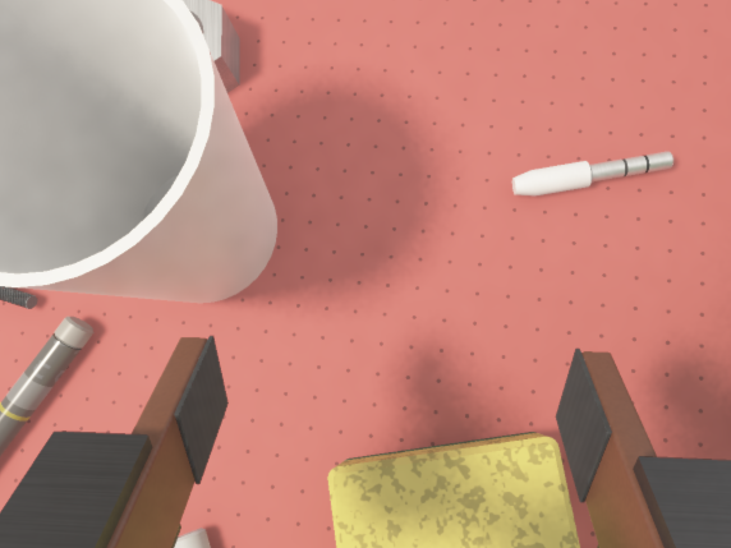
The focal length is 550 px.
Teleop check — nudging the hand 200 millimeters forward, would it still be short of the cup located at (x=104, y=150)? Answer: no
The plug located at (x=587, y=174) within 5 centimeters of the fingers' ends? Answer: no
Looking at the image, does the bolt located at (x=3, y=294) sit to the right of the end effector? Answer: no
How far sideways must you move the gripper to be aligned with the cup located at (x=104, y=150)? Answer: 0.102 meters to the left
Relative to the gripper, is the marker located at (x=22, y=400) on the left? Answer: yes
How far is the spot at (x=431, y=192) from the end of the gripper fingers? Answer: approximately 0.107 meters
